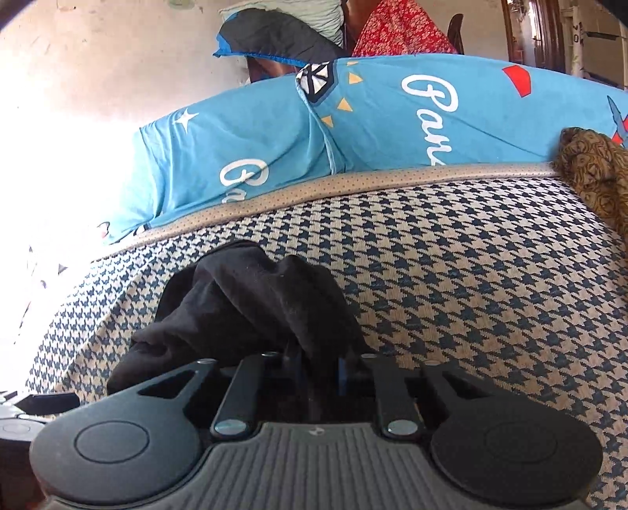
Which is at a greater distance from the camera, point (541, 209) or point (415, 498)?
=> When point (541, 209) and point (415, 498) are compared by camera distance, the farther is point (541, 209).
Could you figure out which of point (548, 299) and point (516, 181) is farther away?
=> When point (548, 299) and point (516, 181) are compared by camera distance, the farther is point (516, 181).
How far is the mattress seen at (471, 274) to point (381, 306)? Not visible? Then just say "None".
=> As the crow flies, the mattress seen at (471, 274) to point (381, 306) is 9.0cm.
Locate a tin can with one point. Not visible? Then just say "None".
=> None
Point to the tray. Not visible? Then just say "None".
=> None
